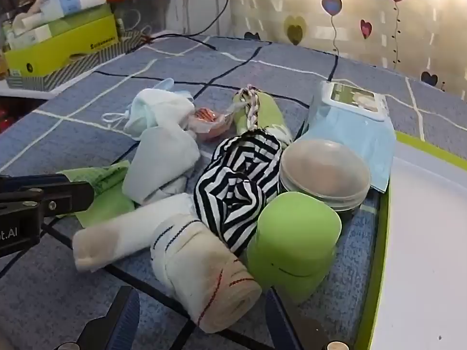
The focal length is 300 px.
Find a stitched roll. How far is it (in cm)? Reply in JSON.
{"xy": [215, 288], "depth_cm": 15.9}
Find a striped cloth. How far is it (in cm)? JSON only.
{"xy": [239, 180], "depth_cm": 22.7}
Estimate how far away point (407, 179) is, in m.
0.26
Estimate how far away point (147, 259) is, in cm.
22.4
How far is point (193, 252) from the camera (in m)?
0.18
